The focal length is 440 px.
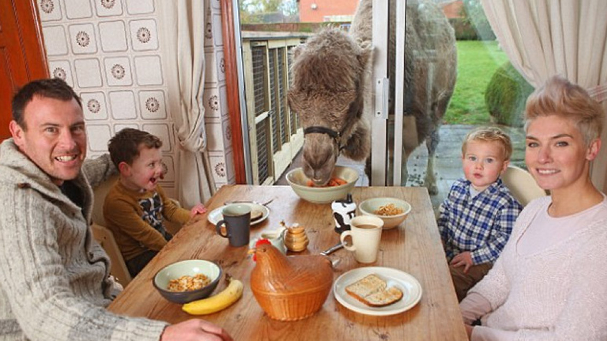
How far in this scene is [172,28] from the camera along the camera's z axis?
2.55m

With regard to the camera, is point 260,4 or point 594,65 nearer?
point 594,65

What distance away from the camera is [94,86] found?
2.86m

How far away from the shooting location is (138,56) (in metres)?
2.74

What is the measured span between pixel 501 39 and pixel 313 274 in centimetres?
189

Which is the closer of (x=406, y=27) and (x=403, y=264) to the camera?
(x=403, y=264)

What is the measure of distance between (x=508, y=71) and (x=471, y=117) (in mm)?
359

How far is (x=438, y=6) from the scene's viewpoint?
260 cm

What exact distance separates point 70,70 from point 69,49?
0.13 meters

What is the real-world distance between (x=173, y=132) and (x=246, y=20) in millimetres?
884

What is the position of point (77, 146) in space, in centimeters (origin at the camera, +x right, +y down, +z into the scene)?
(-76, -8, 145)

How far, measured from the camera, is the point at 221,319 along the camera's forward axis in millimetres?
1171

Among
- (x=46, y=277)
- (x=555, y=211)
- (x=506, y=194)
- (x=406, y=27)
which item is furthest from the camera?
(x=406, y=27)

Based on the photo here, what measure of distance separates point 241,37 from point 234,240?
1.71 m

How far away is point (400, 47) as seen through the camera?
2.59 metres

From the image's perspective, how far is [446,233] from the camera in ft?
6.95

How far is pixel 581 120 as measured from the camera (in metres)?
1.25

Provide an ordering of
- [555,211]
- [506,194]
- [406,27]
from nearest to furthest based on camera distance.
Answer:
[555,211] < [506,194] < [406,27]

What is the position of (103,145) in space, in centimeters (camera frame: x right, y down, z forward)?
(-136, -17, 296)

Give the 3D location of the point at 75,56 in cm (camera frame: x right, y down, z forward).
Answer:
(-149, -75, 283)

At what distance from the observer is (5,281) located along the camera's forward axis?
1.11 m

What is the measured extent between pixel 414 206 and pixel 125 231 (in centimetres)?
137

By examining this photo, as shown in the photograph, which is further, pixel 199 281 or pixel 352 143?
pixel 352 143
